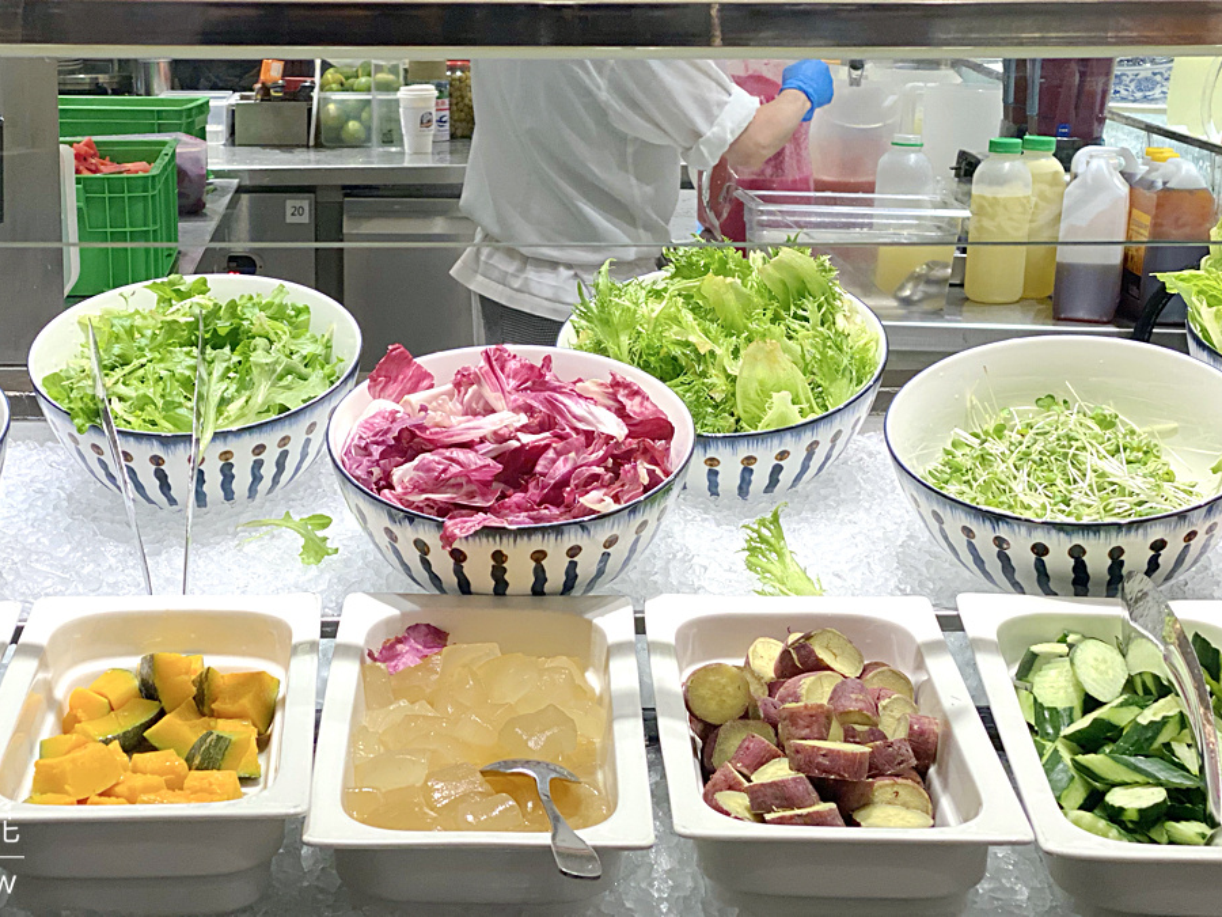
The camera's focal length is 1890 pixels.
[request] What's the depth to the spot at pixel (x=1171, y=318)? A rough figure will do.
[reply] approx. 173 cm
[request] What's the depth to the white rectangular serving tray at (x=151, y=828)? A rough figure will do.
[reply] approx. 123 cm
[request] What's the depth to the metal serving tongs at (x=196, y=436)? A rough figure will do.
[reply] approx. 151 cm
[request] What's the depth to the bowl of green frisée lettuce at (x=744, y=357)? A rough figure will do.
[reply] approx. 161 cm
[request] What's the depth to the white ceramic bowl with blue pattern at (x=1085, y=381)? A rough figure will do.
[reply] approx. 165 cm
